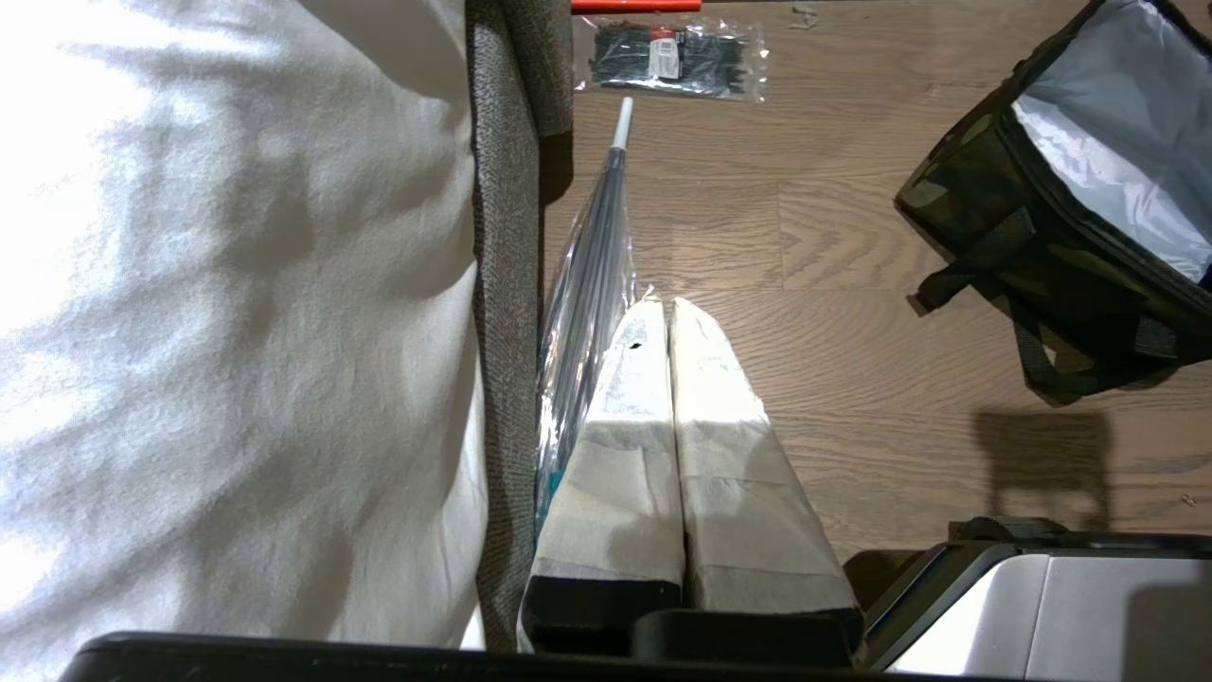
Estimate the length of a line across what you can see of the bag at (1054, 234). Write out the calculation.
Real span ≈ 33.1 cm
Opposite edges: (1054, 36), (1054, 396)
Span in pixels = 396 - 36 = 360 px
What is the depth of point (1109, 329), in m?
0.57
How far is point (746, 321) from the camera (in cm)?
61.5
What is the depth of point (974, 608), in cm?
40.8
